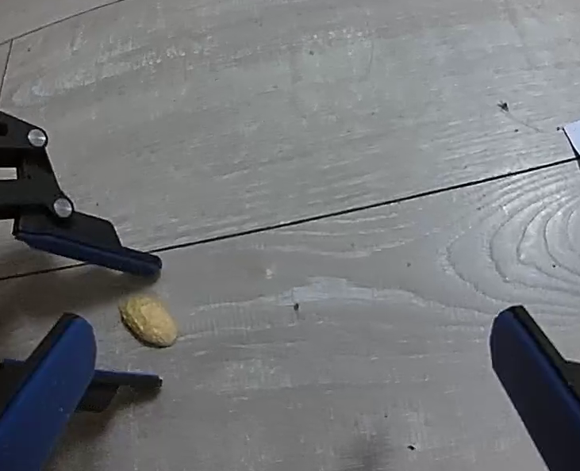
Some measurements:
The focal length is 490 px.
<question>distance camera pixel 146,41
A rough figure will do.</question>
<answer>246 mm</answer>
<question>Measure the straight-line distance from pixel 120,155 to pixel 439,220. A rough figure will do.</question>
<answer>152 mm</answer>
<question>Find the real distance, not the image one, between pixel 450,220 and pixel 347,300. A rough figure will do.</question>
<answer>55 mm</answer>
